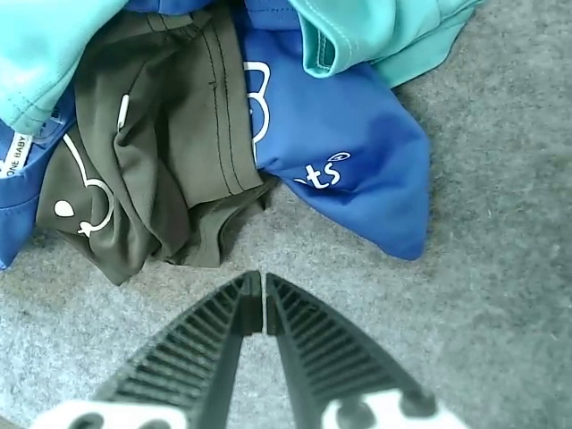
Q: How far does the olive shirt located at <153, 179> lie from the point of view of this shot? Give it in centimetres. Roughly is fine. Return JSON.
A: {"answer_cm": 20}
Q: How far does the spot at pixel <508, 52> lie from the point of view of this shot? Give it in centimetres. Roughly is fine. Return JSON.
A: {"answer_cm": 23}
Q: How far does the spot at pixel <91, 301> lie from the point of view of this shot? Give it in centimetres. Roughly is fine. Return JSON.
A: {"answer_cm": 28}
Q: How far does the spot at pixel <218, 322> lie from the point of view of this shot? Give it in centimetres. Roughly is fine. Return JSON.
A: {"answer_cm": 11}
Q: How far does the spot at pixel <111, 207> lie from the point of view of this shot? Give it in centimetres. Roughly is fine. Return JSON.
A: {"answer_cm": 22}
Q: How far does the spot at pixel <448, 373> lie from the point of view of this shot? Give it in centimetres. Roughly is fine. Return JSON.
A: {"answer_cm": 24}
